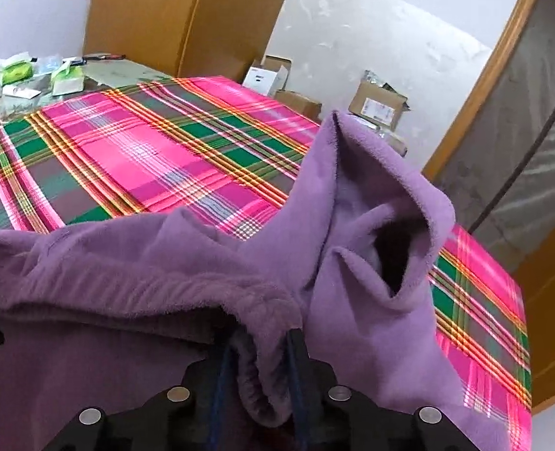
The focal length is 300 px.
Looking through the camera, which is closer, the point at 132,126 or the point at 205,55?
the point at 132,126

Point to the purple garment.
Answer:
(149, 277)

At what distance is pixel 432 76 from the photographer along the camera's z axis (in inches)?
39.93

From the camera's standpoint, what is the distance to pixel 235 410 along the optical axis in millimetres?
115

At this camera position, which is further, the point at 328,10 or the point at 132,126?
the point at 328,10

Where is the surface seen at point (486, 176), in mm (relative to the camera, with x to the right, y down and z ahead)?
(1110, -295, 1278)

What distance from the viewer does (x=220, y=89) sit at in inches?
20.15

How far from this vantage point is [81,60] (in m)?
0.841

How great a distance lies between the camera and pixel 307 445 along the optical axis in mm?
58

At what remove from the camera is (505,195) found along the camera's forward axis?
124.7 centimetres

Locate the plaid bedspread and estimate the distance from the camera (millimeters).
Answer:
(149, 148), 302 millimeters

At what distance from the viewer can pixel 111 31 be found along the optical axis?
3.261 ft

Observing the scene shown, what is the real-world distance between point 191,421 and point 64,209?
0.221m

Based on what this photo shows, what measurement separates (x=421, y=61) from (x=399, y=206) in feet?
4.132

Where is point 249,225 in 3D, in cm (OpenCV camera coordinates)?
(-2.5, 0.0, 26.1)

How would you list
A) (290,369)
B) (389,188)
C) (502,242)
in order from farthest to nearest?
1. (502,242)
2. (389,188)
3. (290,369)

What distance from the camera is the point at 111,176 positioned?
251mm

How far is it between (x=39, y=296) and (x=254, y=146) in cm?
31.9

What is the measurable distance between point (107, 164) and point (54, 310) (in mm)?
196
